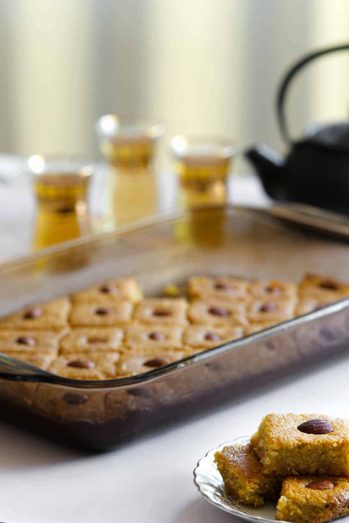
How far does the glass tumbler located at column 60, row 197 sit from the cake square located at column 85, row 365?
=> 27.7 centimetres
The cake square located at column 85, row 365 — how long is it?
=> 4.8 centimetres
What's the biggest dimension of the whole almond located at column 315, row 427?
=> 2.1 centimetres
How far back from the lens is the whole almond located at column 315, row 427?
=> 69.3 centimetres
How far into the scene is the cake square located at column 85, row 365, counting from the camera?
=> 82.8 centimetres
